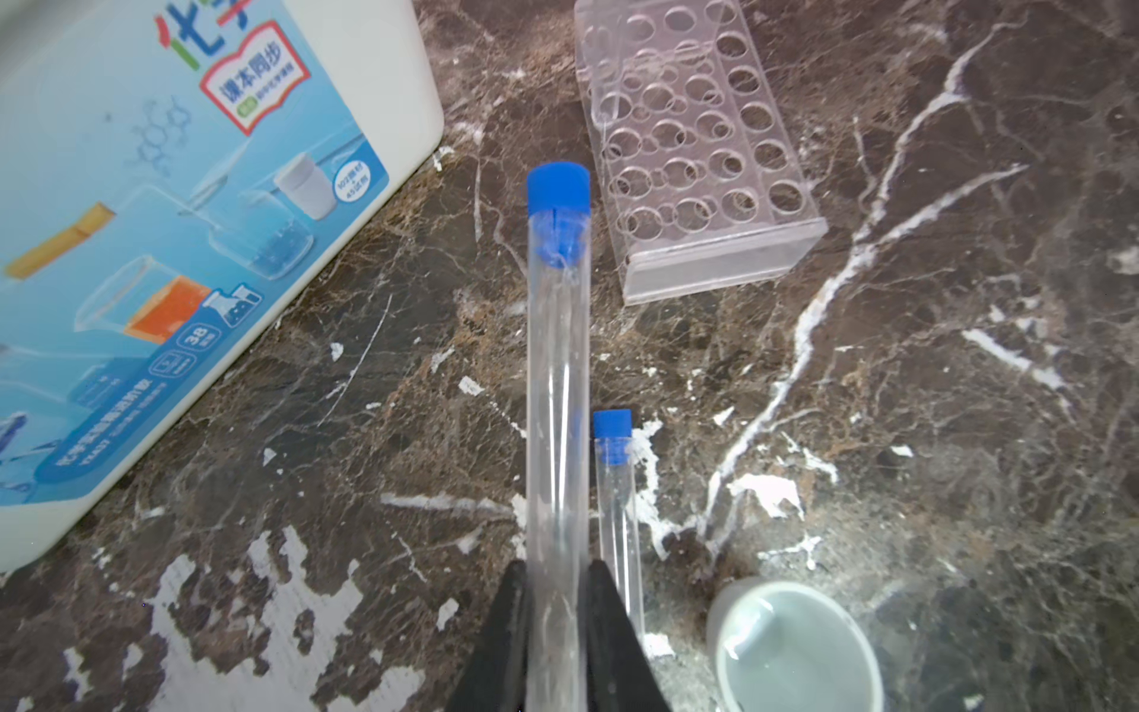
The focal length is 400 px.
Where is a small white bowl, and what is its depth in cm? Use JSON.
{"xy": [795, 647], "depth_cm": 14.0}
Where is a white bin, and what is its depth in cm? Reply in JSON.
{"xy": [344, 92], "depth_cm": 15.0}
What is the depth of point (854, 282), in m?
0.181
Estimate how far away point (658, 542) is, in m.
0.160
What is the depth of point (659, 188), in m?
0.164
